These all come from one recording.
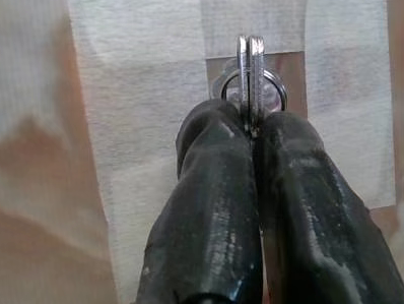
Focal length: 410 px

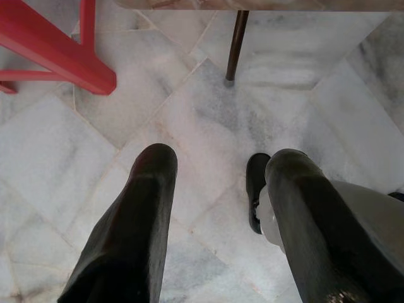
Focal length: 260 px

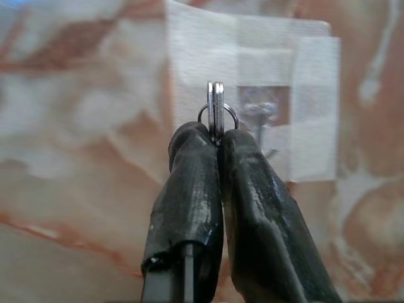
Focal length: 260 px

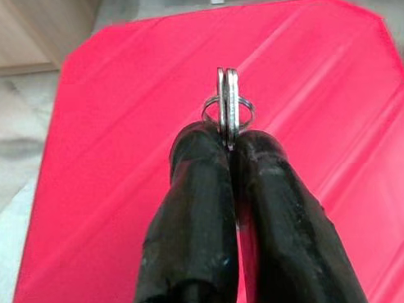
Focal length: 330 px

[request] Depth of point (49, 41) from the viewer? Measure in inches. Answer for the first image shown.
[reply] approximately 4.0 inches
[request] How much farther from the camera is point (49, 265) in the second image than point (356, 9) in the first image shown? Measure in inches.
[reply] 21.7 inches
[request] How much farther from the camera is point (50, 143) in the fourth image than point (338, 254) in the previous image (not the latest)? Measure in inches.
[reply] 2.1 inches
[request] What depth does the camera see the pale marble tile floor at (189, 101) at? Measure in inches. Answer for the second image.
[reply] approximately 25.3 inches
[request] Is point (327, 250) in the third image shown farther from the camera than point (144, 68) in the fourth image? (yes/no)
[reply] no
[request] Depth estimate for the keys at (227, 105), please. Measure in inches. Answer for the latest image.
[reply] approximately 3.8 inches
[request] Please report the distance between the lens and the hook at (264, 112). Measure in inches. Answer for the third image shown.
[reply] approximately 5.4 inches
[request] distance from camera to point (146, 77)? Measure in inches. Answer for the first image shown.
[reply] approximately 4.3 inches
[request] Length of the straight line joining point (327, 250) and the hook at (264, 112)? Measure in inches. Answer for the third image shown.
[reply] approximately 4.4 inches
